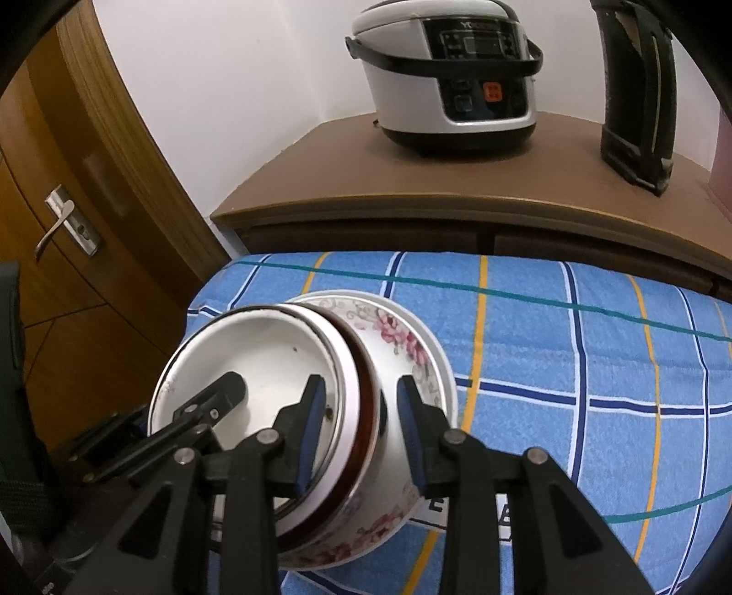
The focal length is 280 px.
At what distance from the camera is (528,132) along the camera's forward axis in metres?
0.23

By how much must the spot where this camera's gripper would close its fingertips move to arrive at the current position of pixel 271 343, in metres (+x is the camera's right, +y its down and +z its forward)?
(-0.048, -0.020, 0.019)

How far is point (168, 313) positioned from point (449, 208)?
0.57 m

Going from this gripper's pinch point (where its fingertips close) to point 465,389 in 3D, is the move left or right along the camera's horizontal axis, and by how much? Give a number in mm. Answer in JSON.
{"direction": "right", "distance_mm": 69}

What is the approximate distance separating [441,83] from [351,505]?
316 millimetres

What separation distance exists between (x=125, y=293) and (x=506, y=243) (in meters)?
0.62

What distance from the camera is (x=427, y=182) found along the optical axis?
9.86 inches

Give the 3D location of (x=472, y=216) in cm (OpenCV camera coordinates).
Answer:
(10.6, -9.0, 23.3)

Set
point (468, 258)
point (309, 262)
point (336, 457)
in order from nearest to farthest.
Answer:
point (336, 457) < point (468, 258) < point (309, 262)

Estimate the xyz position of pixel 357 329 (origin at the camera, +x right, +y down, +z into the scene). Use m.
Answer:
(0.000, 0.011, 0.182)

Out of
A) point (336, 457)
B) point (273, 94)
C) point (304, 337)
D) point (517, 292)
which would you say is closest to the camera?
point (336, 457)

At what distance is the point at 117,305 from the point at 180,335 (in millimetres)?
175

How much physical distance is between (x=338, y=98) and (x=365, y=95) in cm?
6.5

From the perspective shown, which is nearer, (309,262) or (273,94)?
(309,262)

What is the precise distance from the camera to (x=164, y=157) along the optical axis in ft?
0.86

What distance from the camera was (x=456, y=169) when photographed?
0.836 ft

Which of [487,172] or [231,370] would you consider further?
[487,172]

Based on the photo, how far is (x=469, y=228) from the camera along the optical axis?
25.3 centimetres

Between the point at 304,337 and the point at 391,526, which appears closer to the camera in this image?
the point at 391,526

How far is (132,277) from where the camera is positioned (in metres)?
0.42

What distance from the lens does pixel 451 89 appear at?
19.4 cm

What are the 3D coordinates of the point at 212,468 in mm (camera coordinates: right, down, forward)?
(-43, 46, 66)

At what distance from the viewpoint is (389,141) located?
0.35 meters

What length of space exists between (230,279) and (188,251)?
103 millimetres

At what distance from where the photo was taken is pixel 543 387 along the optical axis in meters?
0.15

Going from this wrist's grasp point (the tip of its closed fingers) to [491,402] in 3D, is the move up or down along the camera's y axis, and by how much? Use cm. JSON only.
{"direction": "down", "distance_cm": 2.0}

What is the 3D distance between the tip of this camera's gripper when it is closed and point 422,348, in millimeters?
41
